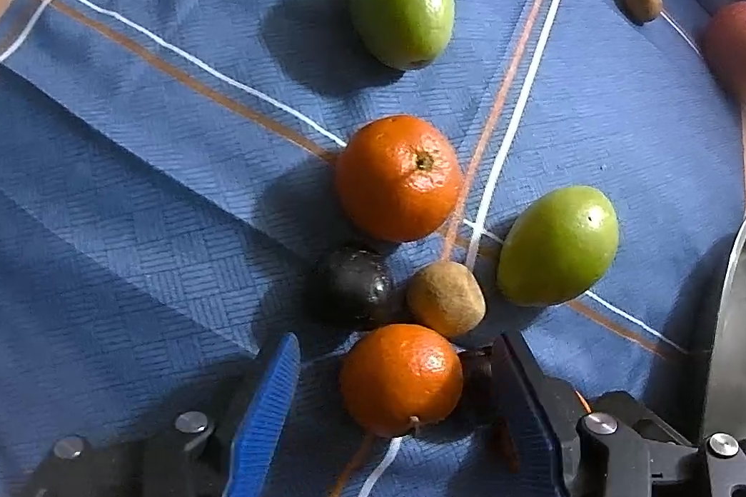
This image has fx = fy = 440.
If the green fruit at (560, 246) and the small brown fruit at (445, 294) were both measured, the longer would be the green fruit.
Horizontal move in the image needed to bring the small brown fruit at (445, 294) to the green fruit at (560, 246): right.
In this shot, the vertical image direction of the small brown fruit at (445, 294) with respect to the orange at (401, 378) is up.
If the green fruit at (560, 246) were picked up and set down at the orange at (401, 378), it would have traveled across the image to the left.
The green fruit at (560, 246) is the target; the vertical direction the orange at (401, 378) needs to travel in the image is up.
